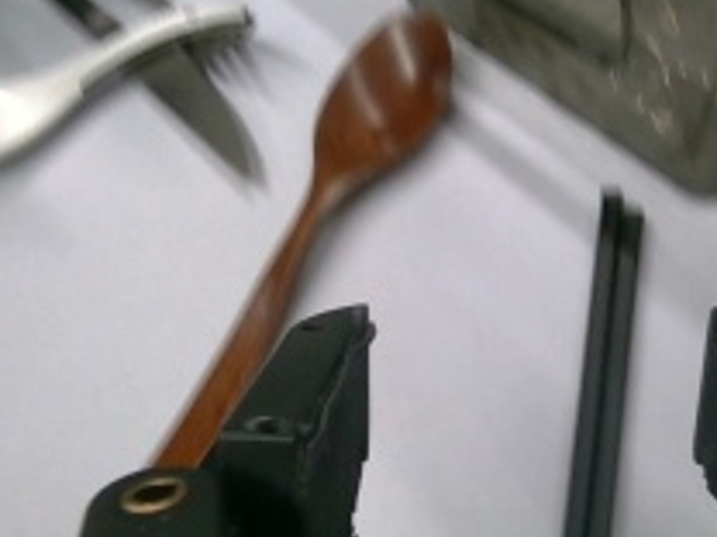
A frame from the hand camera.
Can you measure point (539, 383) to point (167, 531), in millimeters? ~136 millimetres
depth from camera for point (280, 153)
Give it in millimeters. ~260 millimetres
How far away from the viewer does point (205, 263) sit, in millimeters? ~241 millimetres
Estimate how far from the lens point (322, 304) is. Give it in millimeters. ~220 millimetres
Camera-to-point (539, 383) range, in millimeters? ~186 millimetres
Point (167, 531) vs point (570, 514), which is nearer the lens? Point (167, 531)
